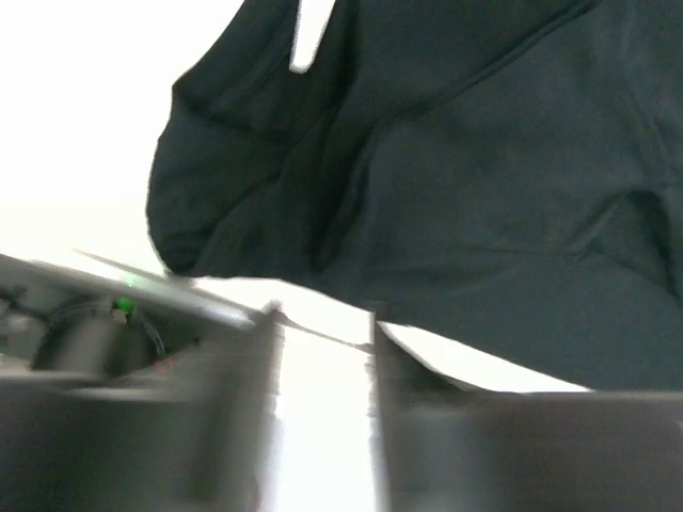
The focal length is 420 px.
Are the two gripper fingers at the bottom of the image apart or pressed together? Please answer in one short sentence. The two gripper fingers are apart, with a gap between them.
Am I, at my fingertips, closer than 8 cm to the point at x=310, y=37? no
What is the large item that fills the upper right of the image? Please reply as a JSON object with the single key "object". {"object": "dark cloth"}
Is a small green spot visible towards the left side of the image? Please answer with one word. Yes
